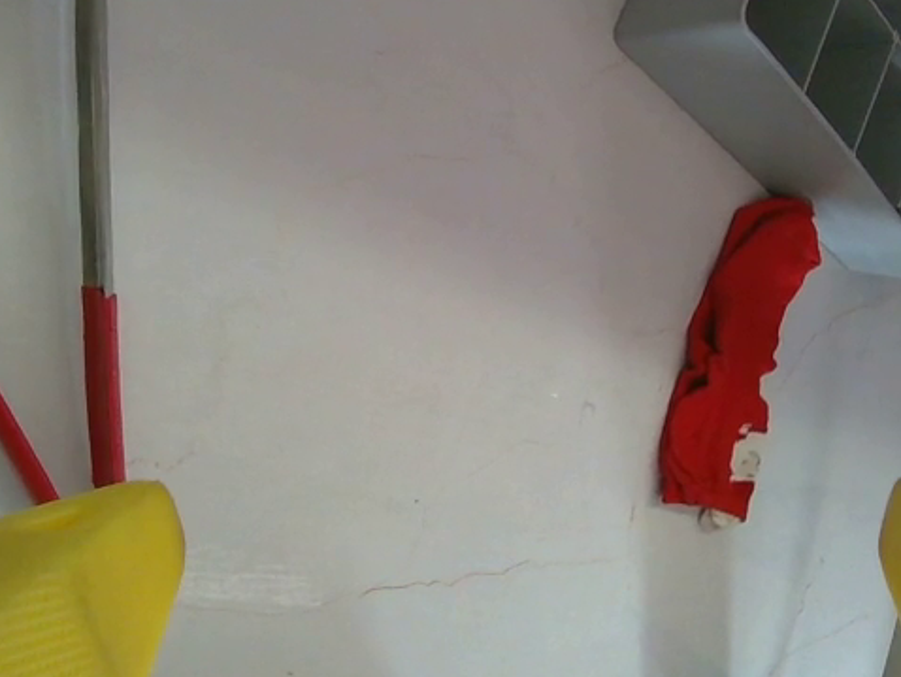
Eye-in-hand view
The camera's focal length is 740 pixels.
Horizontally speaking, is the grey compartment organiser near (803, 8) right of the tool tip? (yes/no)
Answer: yes
